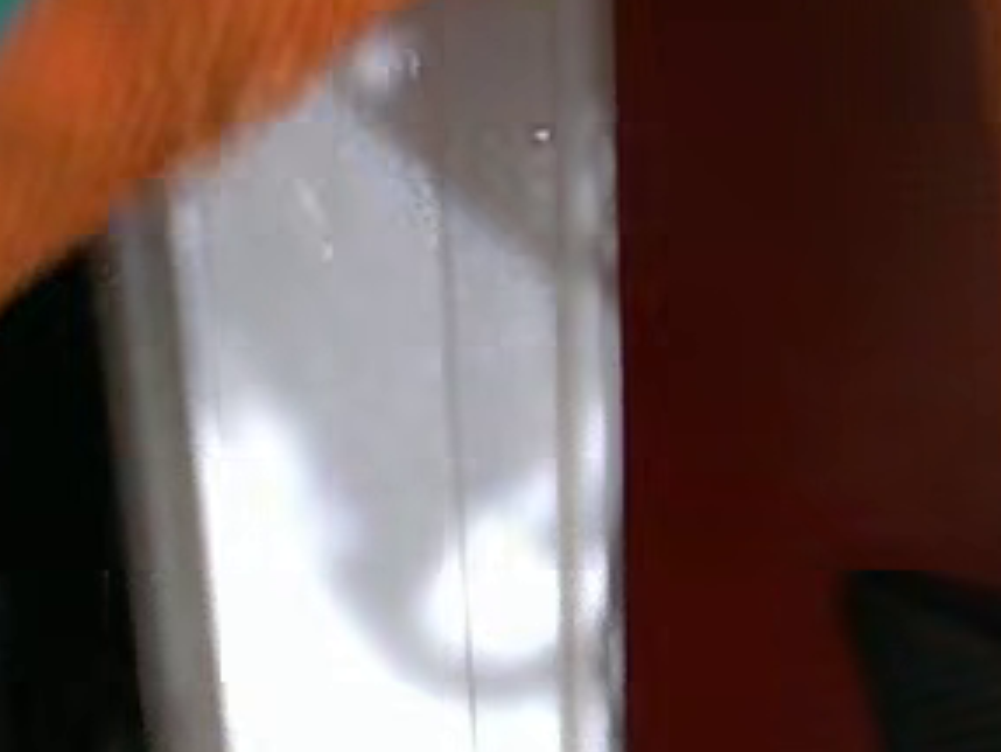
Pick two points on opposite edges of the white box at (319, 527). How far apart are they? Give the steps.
Real span ≈ 3.1 cm
Endpoints: (125, 531), (622, 521)
Span in pixels = sqrt((622 - 125)^2 + (531 - 521)^2) = 497 px
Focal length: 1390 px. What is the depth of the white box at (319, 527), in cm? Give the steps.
Depth = focal length * real span / span in pixels = 1390 * 3.1 / 497 = 8.7 cm
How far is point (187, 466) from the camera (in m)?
0.079
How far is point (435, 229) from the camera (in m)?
0.077
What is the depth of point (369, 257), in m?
0.077
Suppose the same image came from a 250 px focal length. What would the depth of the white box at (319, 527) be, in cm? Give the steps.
Depth = focal length * real span / span in pixels = 250 * 3.1 / 497 = 1.6 cm
